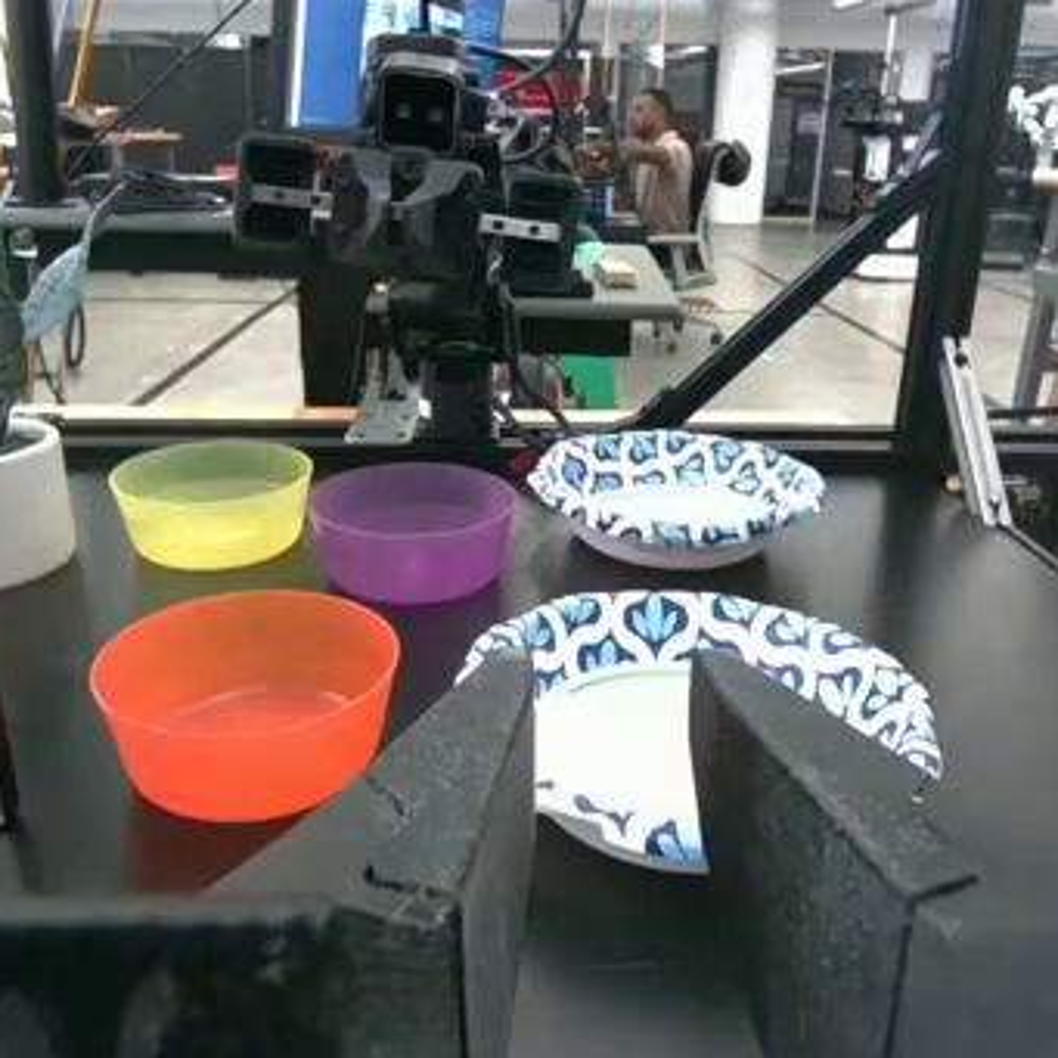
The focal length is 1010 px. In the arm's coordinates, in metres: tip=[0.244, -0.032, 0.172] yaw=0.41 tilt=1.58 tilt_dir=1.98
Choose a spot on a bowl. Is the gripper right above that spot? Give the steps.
Bowl: at (237, 752)
Spot straight below the gripper: below the picture
Gap right in the picture: about -0.107 m
Gap up in the picture: about 0.210 m
Picture right, in the arm's axes = (cos(yaw), sin(yaw)) = (cos(0.41), sin(0.41)) = (0.917, 0.399)
Picture up, in the arm's axes = (-sin(yaw), cos(yaw)) = (-0.399, 0.917)
Move = gap right * picture right + gap up * picture up = -0.107 * (0.917, 0.399) + 0.210 * (-0.399, 0.917) = (-0.182, 0.150) m
Goal = tip + move = (0.244, -0.032) + (-0.182, 0.150) = (0.062, 0.118) m
Distance to move = sqrt((-0.182)^2 + 0.150^2) = 0.236 m
Lined up (within 0.02 m)? 0.236 >= 0.02, so no
